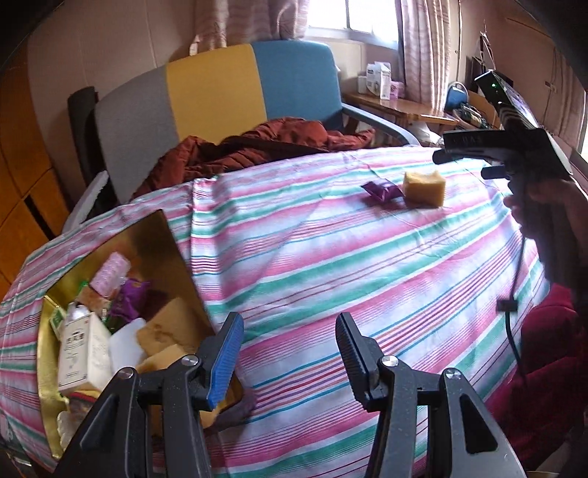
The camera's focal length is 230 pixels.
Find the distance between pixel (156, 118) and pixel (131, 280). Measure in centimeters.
82.5 cm.

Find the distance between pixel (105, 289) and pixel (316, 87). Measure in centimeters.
105.8 cm.

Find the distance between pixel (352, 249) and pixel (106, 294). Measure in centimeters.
33.9 cm.

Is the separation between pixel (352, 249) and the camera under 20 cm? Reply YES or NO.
NO.

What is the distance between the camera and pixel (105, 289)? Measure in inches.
9.1 in.

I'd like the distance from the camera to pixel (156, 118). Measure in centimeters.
68.8 cm.

